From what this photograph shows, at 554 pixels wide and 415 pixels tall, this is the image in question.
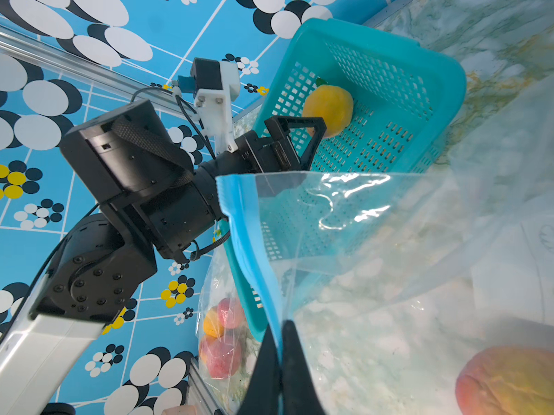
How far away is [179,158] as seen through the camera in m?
0.194

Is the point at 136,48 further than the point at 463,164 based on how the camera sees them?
Yes

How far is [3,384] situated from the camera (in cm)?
18.6

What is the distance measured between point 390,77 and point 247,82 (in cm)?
40.4

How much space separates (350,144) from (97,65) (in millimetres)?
621

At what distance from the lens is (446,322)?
0.790 ft

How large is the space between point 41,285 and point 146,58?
0.506 m

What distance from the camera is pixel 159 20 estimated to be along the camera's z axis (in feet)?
1.372

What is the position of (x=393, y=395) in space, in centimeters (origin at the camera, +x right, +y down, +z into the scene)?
(13.1, 19.8, 26.9)

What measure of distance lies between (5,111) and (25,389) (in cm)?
57.5

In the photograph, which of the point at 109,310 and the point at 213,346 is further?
the point at 213,346

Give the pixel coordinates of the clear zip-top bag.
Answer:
(375, 222)

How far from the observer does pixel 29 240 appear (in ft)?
1.677

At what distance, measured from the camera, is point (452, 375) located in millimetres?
232

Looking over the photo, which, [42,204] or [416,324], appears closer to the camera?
[416,324]

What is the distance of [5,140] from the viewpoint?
0.482 meters

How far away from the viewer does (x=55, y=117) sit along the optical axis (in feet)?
1.735

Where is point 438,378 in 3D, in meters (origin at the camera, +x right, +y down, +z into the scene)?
(0.161, 0.160, 0.240)
